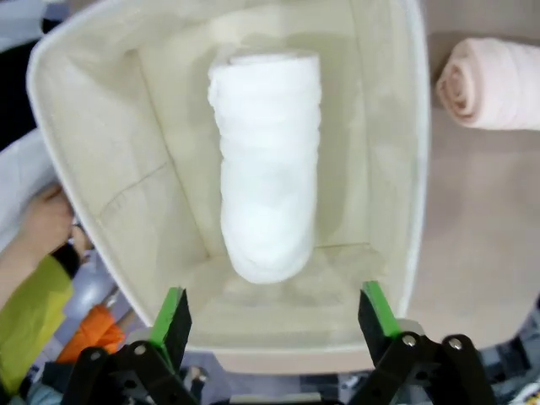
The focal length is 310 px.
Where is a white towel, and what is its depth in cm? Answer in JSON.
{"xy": [266, 169], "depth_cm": 21.8}
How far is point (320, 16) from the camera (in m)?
0.22
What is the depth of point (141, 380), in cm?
7.7
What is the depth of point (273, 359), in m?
0.49
